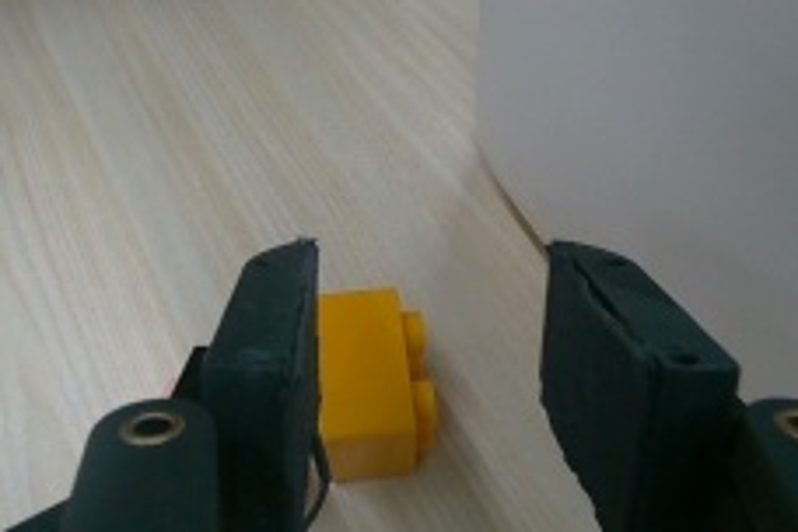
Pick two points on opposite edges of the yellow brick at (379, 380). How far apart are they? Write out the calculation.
True size ≈ 4.0 cm
Edge pixels: (379, 288), (379, 477)
Size in the image = 477 - 288 = 189 px
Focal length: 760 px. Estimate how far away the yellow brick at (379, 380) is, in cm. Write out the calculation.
Distance from the camera = focal length · true size / size in the image = 760 · 4.0 / 189 = 16.1 cm
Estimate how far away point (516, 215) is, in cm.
20.6
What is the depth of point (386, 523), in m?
0.166
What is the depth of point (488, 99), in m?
0.187
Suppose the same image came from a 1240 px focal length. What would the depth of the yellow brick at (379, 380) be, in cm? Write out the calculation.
Distance from the camera = focal length · true size / size in the image = 1240 · 4.0 / 189 = 26.2 cm
